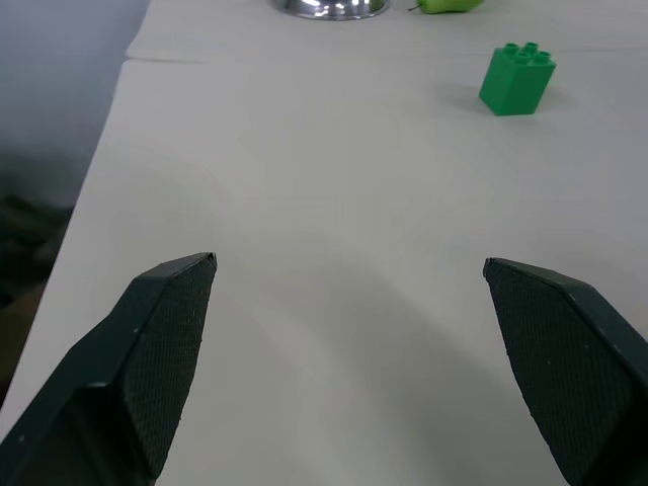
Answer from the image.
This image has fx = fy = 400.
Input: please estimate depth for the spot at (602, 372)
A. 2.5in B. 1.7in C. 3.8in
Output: A
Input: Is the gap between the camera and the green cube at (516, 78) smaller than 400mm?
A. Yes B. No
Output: A
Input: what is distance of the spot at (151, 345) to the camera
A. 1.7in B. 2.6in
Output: B
